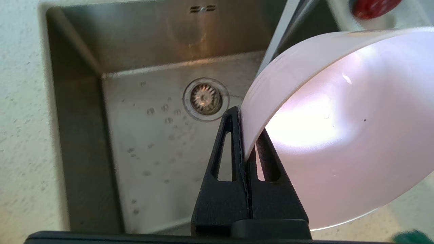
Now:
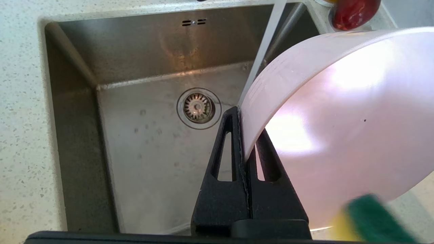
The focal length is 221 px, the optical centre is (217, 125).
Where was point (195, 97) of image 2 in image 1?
[202, 87]
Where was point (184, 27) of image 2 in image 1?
[192, 13]
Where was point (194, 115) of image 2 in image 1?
[201, 106]
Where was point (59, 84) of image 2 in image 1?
[62, 72]
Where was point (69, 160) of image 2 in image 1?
[72, 152]
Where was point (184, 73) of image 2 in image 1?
[192, 62]
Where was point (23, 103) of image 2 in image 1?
[23, 93]
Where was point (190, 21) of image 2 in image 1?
[198, 7]
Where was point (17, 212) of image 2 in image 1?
[18, 206]
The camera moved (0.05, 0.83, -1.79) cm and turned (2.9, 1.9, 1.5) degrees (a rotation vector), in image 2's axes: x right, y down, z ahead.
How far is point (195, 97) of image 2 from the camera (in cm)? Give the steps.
Match in image 1: (202, 87)
Lens distortion: small
With the camera's turn undone = (202, 87) rotated by (-2.9, -1.9, -1.5) degrees = (194, 99)
Parallax in y = 99 - 97 = 2 px, too small to triangulate
Depth ≈ 59.1 cm
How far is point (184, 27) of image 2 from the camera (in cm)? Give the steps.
Match in image 1: (192, 13)
Lens distortion: small
With the camera's turn undone = (192, 13) rotated by (-2.9, -1.9, -1.5) degrees = (183, 27)
Parallax in x = 183 - 184 = -1 px, too small to triangulate
Depth ≈ 45.3 cm
